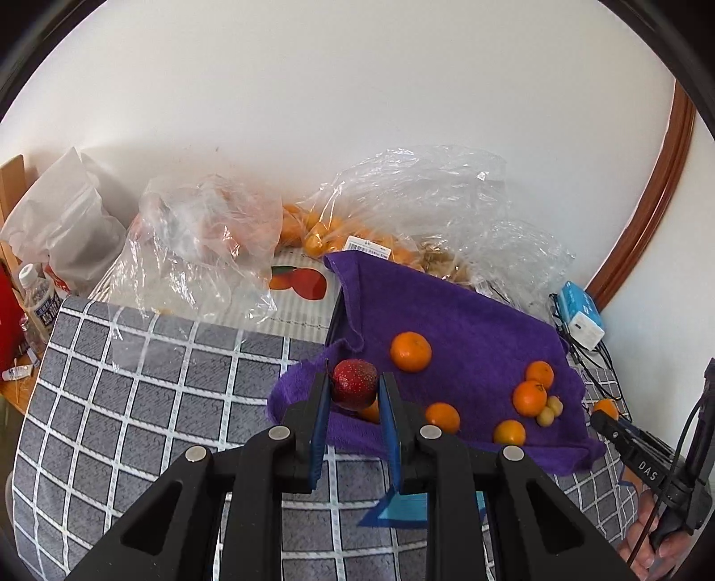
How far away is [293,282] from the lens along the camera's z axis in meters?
0.310

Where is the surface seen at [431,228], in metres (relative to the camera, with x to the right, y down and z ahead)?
(0.114, -0.119, 0.377)

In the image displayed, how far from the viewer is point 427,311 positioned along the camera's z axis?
32.6 centimetres

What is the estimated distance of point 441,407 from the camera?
21.0 centimetres

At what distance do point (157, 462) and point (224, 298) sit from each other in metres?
0.155

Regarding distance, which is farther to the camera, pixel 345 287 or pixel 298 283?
pixel 298 283

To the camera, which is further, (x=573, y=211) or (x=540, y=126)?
(x=573, y=211)

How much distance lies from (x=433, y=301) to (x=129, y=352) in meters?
0.332

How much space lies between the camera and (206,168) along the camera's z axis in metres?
0.336

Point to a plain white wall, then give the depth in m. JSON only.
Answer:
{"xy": [313, 90], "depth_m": 0.277}

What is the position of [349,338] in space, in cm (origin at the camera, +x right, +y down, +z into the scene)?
(-0.3, 2.6, 24.9)

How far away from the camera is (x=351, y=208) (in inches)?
13.48

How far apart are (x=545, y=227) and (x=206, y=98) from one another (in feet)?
2.032

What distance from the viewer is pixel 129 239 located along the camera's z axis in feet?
0.650

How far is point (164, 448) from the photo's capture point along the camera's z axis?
5.79 inches

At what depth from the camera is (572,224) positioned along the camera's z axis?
0.413 meters

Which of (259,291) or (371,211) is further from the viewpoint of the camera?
(371,211)

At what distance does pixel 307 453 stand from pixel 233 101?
16.47 inches
